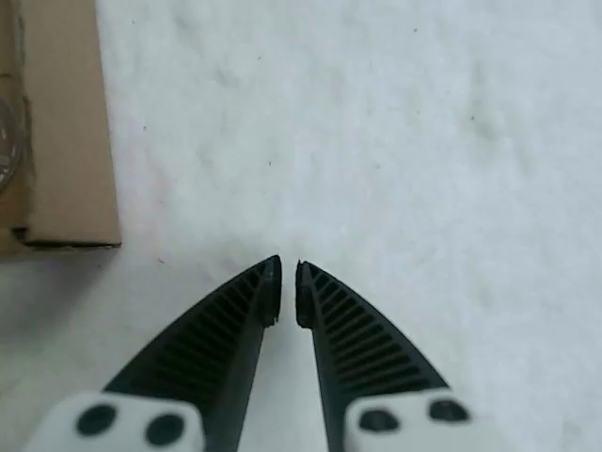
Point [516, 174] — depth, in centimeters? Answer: roughly 16.4 centimeters
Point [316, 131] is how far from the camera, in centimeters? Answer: roughly 16.1 centimeters
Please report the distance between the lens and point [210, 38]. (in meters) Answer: roughly 0.163 meters
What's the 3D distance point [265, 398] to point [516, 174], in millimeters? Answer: roughly 127 millimeters
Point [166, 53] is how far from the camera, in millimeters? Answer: roughly 161 millimeters
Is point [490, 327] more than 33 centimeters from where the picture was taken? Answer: no
